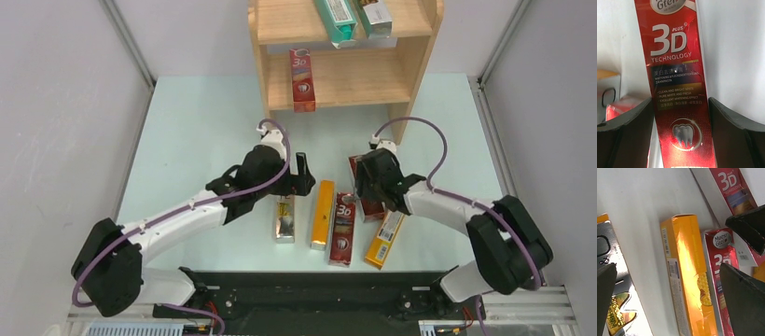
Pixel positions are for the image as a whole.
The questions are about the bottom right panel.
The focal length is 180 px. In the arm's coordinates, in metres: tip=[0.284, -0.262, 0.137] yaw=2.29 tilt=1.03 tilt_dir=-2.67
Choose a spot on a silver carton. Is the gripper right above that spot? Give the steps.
Silver carton: at (603, 250)
Where the gripper would land: (634, 266)
Gap right in the image ≈ -0.047 m
Gap up in the image ≈ 0.020 m
Image right, in the arm's axes = (cos(yaw), sin(yaw)) = (cos(2.29), sin(2.29)) = (-0.659, 0.752)
Image up, in the arm's axes = (-sin(yaw), cos(yaw)) = (-0.752, -0.659)
Move = gap right × image right + gap up × image up = -0.047 × (-0.659, 0.752) + 0.020 × (-0.752, -0.659) = (0.016, -0.049) m
Target = tip + move = (0.284, -0.262) + (0.016, -0.049) = (0.300, -0.311) m
Distance to move = √(0.016² + (-0.049)²) = 0.052 m
Lined up (within 0.02 m)? 0.052 ≥ 0.02, so no
